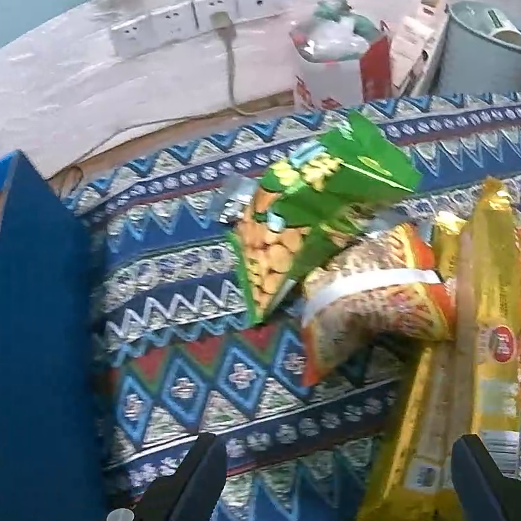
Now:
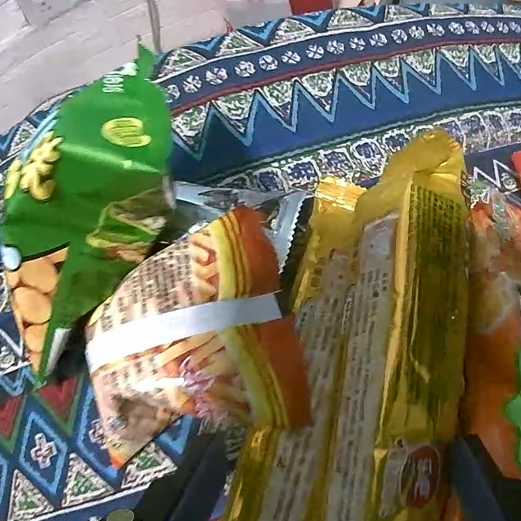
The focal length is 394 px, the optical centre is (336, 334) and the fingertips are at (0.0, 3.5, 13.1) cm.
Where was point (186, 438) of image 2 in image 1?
[361, 367]
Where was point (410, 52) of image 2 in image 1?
[482, 131]
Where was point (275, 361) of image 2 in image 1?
[440, 304]
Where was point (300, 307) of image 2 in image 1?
[446, 279]
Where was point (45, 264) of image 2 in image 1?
[295, 233]
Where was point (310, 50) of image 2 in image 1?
[420, 126]
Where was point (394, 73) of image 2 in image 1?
[473, 146]
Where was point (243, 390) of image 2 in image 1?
[429, 314]
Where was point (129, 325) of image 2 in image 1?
[363, 274]
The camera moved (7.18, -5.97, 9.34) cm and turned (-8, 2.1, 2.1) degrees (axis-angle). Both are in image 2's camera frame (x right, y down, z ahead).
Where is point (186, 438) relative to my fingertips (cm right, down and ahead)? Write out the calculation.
Same point in image 1: (361, 367)
Lens distortion: too large to triangulate
Estimated depth ≈ 15.7 cm
Right of the camera ≈ -6.4 cm
Down from the camera ≈ 4.5 cm
From the fingertips = (right, down, depth) - fingertips = (-6.4, 4.5, 15.7) - (0.0, 3.5, 13.1) = (-6.4, 1.0, 2.6) cm
Is that point where the fingertips would close? no
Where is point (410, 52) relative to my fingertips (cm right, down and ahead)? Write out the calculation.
Same point in image 1: (482, 131)
Lens distortion: too large to triangulate
Estimated depth ≈ 20.0 cm
Right of the camera ≈ 4.7 cm
Down from the camera ≈ -17.9 cm
From the fingertips = (right, down, depth) - fingertips = (4.7, -17.9, 20.0) - (0.0, 3.5, 13.1) = (4.7, -21.4, 6.9) cm
Is that point where the fingertips would close? no
